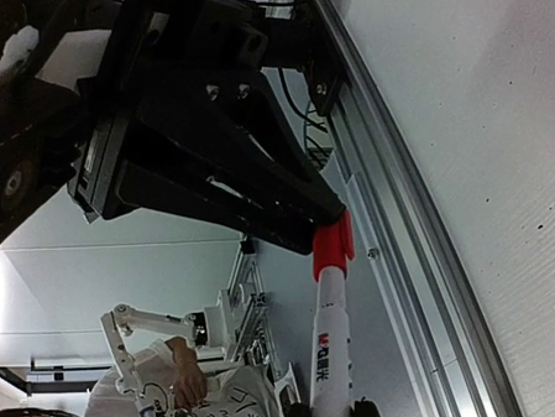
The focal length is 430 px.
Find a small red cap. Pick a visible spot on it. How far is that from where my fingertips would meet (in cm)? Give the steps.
Where the fingertips would meet: at (344, 416), depth ≈ 9.4 cm
Small red cap: at (334, 241), depth ≈ 14.6 cm
Forward = object depth - fingertip depth = 14.6 - 9.4 = 5.2 cm
Right of the fingertips ≈ -0.3 cm
Down from the fingertips ≈ -3.8 cm
Total distance = √(forward² + right² + down²) = √(5.2² + (-0.3)² + (-3.8)²) = 6.4 cm
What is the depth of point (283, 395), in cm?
68.4
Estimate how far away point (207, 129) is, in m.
0.139
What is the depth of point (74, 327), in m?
2.269
